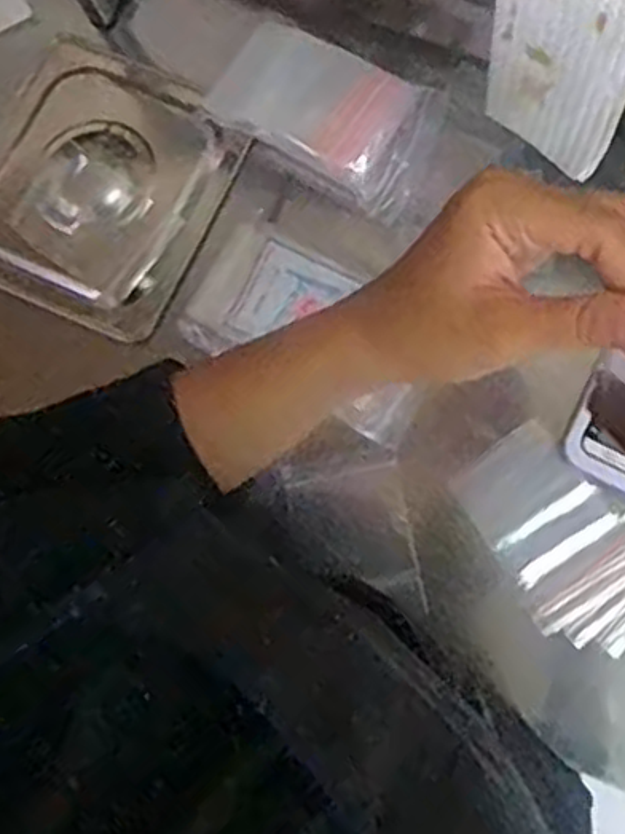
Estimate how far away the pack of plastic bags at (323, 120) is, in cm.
61.1
